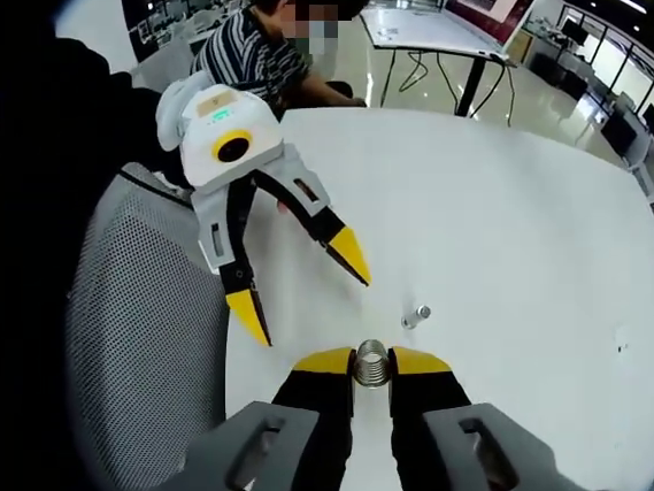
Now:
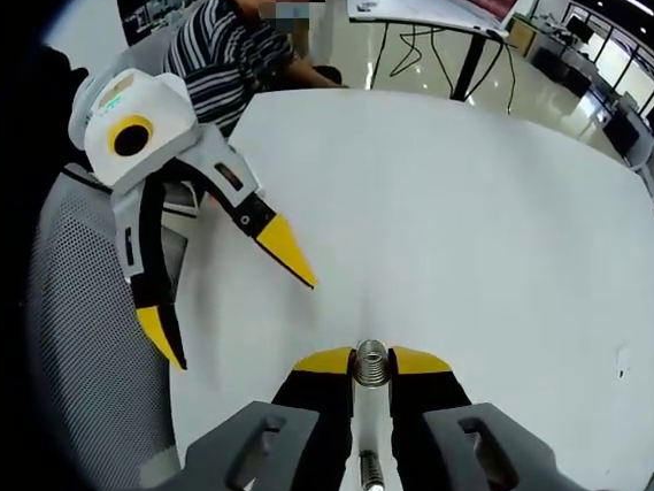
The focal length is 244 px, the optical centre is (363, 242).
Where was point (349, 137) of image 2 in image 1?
[377, 153]
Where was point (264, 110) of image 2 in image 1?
[296, 127]
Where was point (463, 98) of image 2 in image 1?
[468, 114]
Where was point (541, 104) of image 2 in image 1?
[541, 106]
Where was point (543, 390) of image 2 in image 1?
[551, 363]
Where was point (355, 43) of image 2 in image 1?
[355, 55]
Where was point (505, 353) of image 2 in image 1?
[517, 330]
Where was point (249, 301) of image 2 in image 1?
[304, 294]
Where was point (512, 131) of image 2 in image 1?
[514, 143]
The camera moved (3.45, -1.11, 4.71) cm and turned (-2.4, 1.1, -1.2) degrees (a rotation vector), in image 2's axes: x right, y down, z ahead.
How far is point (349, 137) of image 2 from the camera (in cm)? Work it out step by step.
Same point in image 1: (377, 153)
Lens distortion: too large to triangulate
Depth ≈ 29.0 cm
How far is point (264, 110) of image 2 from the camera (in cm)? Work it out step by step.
Same point in image 1: (296, 127)
Lens distortion: too large to triangulate
Depth ≈ 31.3 cm
